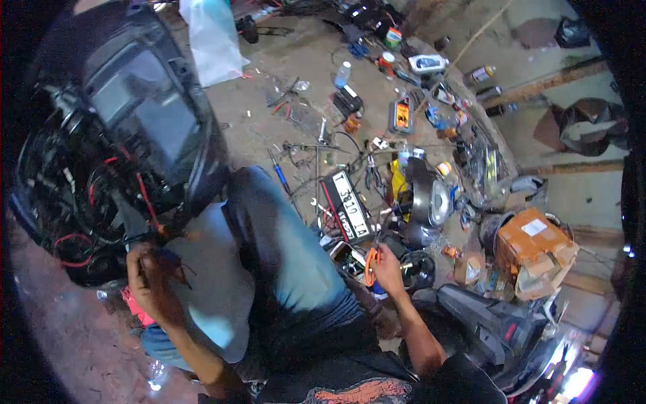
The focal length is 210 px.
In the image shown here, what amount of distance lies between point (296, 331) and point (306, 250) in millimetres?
216

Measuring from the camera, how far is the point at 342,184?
0.830m

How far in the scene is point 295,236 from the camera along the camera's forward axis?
39.3 centimetres

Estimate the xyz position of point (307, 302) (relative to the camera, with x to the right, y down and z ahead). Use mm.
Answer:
(-35, 217, 416)

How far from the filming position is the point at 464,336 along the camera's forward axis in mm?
430

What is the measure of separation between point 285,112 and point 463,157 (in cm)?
97.5

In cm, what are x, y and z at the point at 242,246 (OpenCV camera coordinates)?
(-15.8, 8.5, 38.0)

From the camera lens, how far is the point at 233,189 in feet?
1.210

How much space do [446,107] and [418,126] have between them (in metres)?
0.246

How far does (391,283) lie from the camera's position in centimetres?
43.4

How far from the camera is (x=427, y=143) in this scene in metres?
0.962

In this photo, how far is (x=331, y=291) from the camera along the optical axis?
1.391ft

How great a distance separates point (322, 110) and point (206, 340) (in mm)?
945

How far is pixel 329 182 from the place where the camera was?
864 mm

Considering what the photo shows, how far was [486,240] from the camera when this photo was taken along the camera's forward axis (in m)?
0.890

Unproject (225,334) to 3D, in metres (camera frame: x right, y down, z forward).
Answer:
(-0.207, 0.279, 0.337)

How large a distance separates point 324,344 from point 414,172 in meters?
0.672
